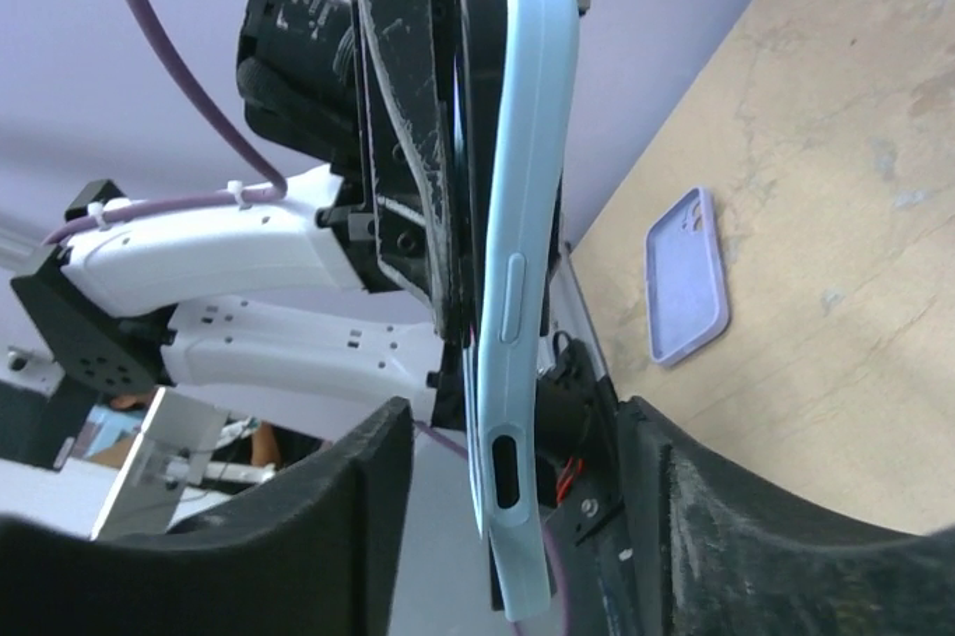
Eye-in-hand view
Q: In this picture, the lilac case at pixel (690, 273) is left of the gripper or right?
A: Right.
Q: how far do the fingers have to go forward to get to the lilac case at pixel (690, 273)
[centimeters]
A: 27.0 centimeters.
